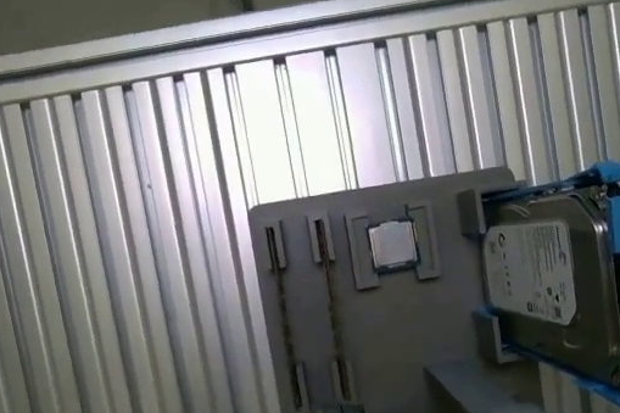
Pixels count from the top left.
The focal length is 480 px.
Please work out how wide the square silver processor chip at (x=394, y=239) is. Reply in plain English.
The estimated width of the square silver processor chip at (x=394, y=239) is 34 mm.

